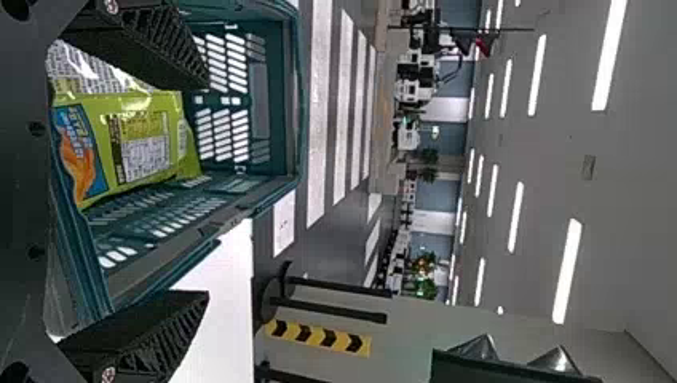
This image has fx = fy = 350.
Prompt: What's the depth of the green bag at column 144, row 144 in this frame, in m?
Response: 0.31 metres.

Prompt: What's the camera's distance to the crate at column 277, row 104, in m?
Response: It's 0.41 metres away.

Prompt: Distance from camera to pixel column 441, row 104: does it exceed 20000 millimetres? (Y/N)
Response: N

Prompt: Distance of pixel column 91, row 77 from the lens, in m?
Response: Around 0.26 metres.

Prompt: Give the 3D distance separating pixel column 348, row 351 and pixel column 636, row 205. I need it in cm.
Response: Looks like 252 centimetres.

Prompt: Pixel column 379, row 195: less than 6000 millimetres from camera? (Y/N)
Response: N

